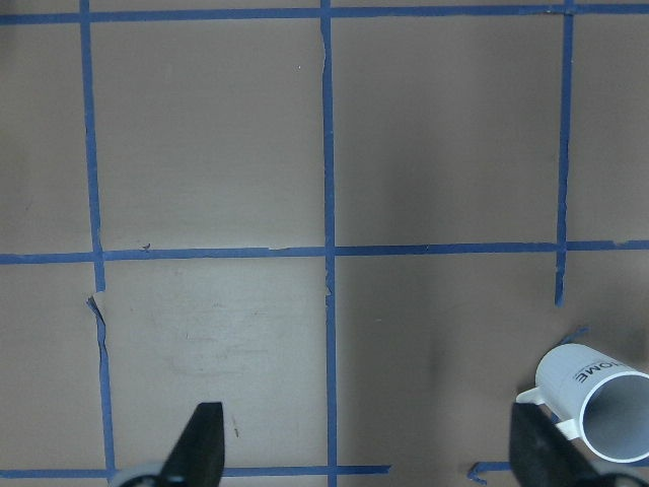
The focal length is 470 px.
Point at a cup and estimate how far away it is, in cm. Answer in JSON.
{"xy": [571, 379], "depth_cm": 43.8}
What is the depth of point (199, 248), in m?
0.490
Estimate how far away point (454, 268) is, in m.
0.492
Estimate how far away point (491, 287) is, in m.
0.494
